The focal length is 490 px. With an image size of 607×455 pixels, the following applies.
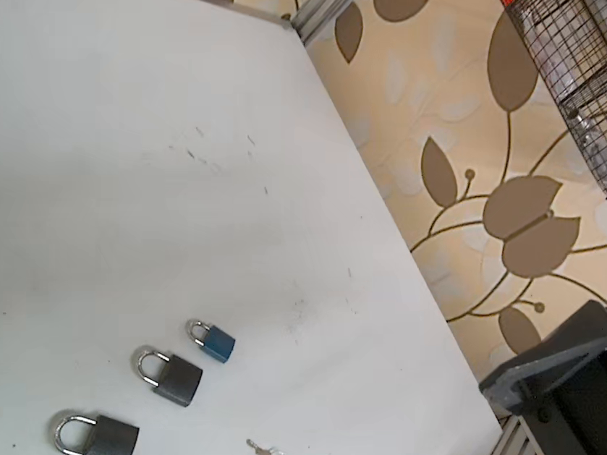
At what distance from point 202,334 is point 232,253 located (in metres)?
0.099

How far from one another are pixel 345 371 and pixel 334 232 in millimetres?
187

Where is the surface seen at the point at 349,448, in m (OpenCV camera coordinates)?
(0.049, 0.220, 0.496)

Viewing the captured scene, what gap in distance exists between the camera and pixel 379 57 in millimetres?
845

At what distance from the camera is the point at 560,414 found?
203 millimetres

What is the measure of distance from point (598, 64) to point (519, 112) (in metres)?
0.139

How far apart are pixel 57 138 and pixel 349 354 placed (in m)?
0.340

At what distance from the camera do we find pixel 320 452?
0.470 m

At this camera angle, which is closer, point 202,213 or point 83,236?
point 83,236

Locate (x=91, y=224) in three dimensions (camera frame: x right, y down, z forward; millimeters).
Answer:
(-166, 2, 456)

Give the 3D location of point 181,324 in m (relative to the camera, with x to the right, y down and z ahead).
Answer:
(-0.101, 0.083, 0.456)

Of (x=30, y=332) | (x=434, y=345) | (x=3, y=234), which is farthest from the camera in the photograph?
(x=434, y=345)

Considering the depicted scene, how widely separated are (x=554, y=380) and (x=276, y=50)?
2.231 feet

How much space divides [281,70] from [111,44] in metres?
0.257

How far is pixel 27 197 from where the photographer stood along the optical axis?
436 mm

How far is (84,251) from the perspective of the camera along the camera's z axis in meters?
0.441

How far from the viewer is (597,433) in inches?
7.62

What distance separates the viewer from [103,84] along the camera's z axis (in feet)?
1.784

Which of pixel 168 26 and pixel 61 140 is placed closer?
pixel 61 140

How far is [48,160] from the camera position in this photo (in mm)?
464

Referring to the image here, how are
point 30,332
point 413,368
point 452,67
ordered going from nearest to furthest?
point 30,332 < point 413,368 < point 452,67

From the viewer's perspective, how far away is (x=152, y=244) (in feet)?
1.582

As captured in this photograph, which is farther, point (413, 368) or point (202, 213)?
point (413, 368)
